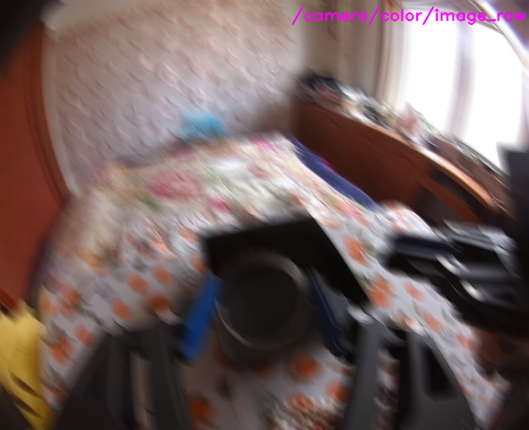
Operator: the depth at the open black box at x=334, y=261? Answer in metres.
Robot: It's about 0.196 metres away.
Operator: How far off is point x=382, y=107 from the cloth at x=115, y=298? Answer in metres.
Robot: About 1.999 metres, straight-line.
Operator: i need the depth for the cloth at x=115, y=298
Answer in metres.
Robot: 0.187 metres.
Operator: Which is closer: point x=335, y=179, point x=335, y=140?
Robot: Point x=335, y=179 is closest.
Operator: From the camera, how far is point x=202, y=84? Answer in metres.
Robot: 1.471 metres, roughly.
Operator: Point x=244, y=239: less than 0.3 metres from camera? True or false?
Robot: true
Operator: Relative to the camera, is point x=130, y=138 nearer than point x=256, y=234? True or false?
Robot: false
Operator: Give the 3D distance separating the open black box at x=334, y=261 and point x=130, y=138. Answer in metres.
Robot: roughly 1.988 metres
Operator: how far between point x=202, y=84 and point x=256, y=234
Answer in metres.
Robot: Best guess: 1.874 metres.
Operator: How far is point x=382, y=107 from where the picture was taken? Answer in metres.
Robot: I'd say 1.327 metres.
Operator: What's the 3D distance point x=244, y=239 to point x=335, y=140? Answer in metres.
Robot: Looks like 1.685 metres.
